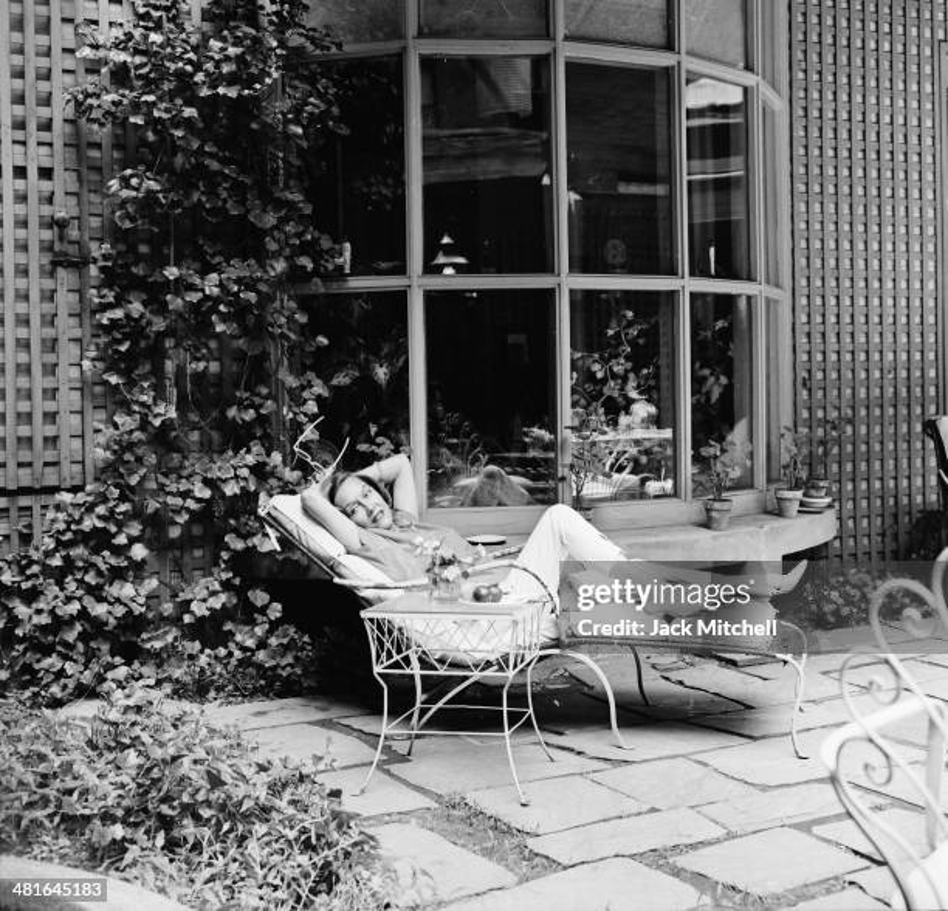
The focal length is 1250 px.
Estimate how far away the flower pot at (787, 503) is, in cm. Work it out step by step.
Opposite edges: (788, 489), (788, 518)
Physical size ≈ 14.7 cm
Size in pixels = 518 − 489 = 29 px
Distance from the camera = focal length × physical size / size in pixels = 1250 × 14.7 / 29 = 633.6 cm
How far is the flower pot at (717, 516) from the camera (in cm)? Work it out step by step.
Opposite edges: (718, 498), (718, 530)
Physical size ≈ 15.3 cm
Size in pixels = 530 − 498 = 32 px
Distance from the camera = focal length × physical size / size in pixels = 1250 × 15.3 / 32 = 597.7 cm
